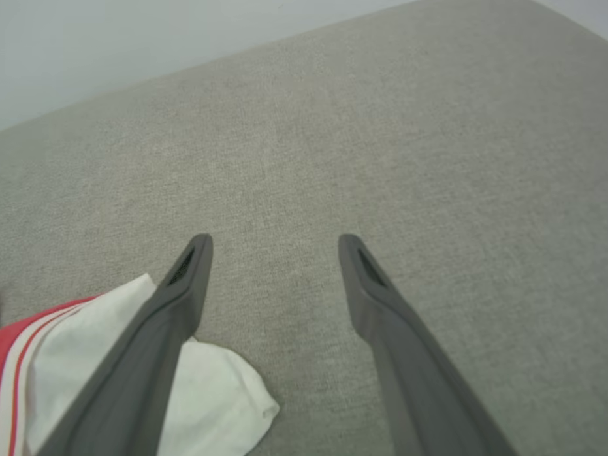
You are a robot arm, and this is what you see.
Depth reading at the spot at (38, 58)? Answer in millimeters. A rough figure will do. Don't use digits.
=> four hundred fifty-six millimetres
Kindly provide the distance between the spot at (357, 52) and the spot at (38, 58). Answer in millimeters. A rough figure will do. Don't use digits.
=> five hundred eleven millimetres
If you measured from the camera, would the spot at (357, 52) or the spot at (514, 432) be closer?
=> the spot at (514, 432)
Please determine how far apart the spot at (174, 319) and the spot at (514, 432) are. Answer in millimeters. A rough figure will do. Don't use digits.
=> one hundred fifty millimetres
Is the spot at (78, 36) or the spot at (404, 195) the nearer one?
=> the spot at (404, 195)
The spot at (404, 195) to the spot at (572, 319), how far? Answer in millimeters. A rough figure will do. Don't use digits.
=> one hundred millimetres
